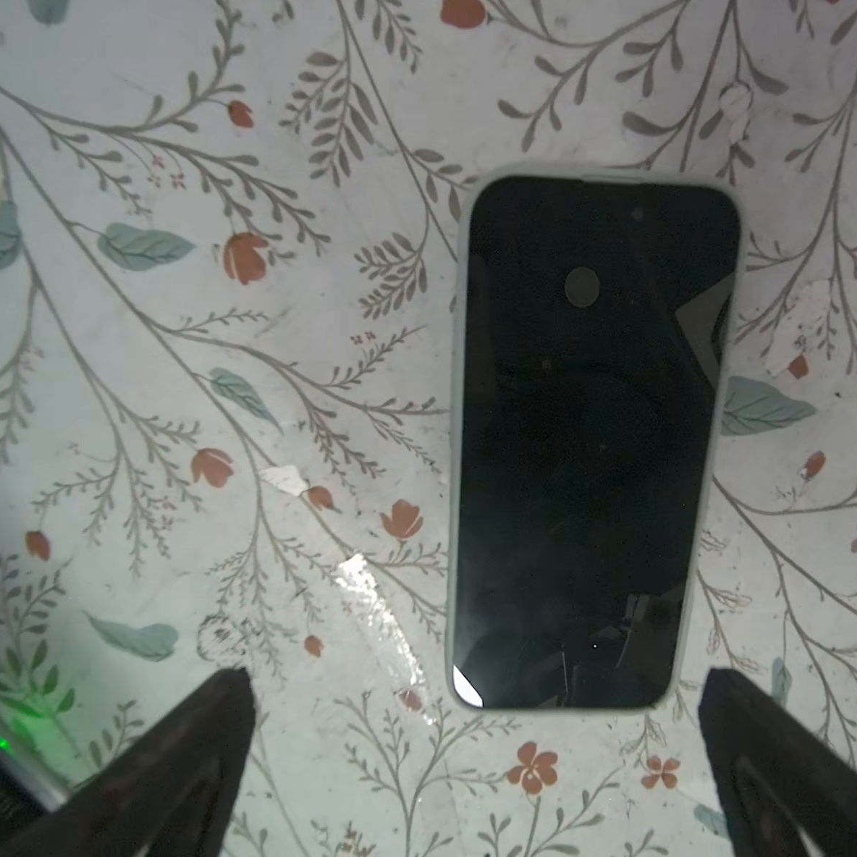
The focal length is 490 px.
In the image seen by the wrist camera, must the arm shift upward or downward to aim at the phone? -> up
Is the gripper more to the left than the phone is? Return a boolean. -> true
If the end effector travels 3 centimeters straight along where it's pointed, does it stop short of the phone? Return a boolean. -> true
